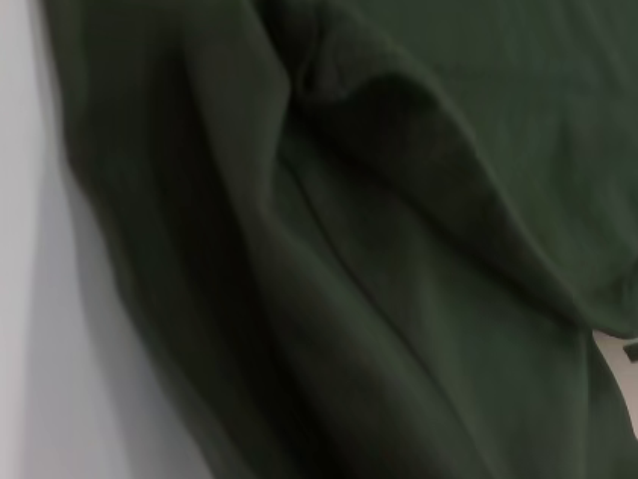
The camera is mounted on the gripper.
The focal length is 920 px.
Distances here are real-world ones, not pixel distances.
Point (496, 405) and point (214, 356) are 3.9 in apart.
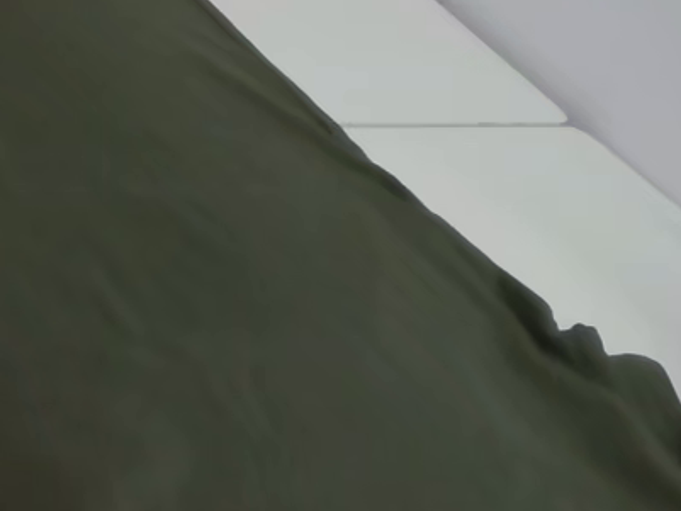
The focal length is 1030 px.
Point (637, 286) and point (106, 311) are 17.1 in apart.
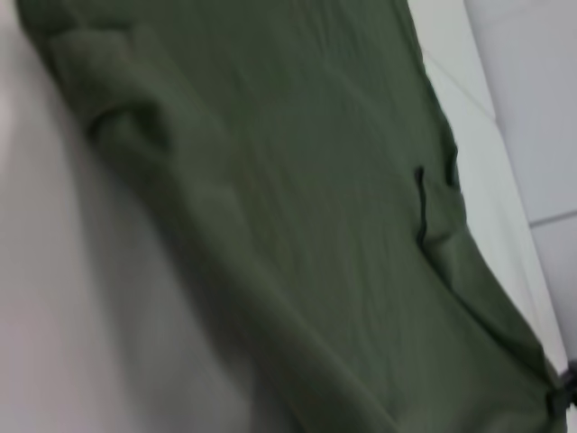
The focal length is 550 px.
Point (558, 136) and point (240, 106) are 30.8 in apart.
